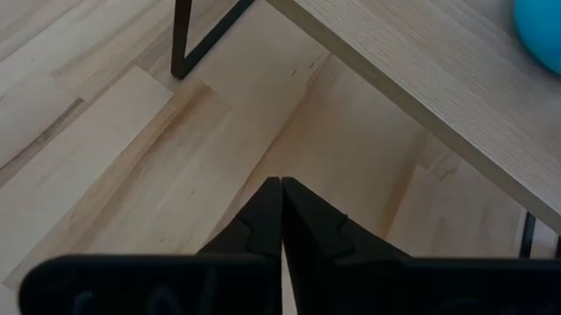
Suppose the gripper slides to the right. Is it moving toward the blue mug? Yes
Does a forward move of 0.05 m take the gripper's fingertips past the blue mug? No
